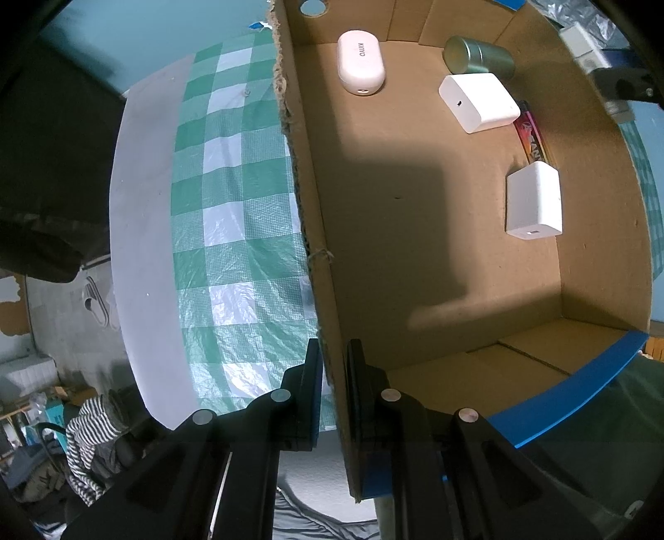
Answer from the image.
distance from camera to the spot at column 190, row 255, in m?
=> It's about 0.172 m away.
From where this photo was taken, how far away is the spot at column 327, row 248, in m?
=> Roughly 0.170 m from the viewpoint.
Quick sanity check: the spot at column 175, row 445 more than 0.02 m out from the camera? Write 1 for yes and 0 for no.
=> 1
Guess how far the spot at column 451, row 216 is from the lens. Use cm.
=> 16.9 cm or so.
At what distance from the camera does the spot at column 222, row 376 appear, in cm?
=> Around 17.4 cm.
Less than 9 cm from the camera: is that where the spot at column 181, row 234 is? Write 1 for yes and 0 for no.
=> 0
